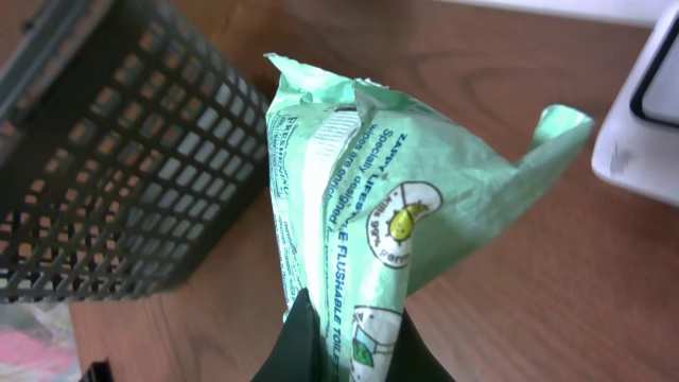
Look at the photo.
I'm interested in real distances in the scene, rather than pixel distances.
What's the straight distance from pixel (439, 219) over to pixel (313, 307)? about 3.5 cm
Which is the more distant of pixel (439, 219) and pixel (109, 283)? pixel (109, 283)
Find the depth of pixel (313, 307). about 7.9 cm
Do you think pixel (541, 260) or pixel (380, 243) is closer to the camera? pixel (380, 243)
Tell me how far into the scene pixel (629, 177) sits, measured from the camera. about 24.6 cm
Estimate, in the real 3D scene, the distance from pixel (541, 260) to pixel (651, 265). about 7.0 cm
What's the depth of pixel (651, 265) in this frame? about 25.0 cm
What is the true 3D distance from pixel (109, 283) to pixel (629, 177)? about 53.8 cm
